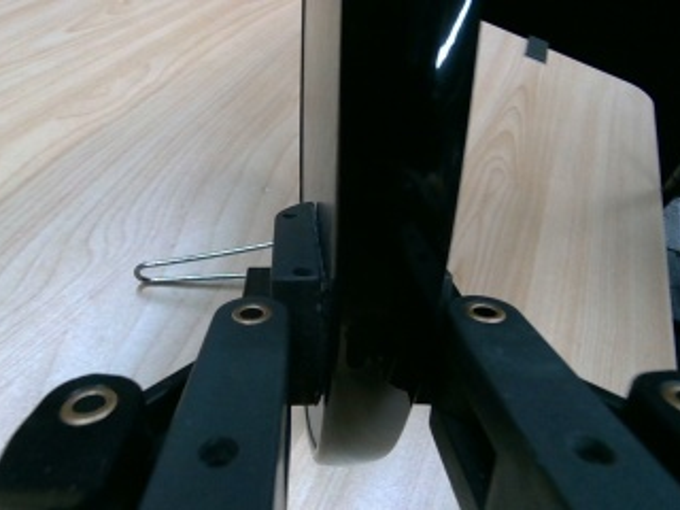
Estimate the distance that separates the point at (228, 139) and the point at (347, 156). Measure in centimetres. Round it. 22 centimetres
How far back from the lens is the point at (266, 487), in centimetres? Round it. 5 centimetres
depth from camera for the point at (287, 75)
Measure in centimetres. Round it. 33 centimetres
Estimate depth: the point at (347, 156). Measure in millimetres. 65 millimetres
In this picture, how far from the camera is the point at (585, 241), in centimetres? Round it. 29 centimetres
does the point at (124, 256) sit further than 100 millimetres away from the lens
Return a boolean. true
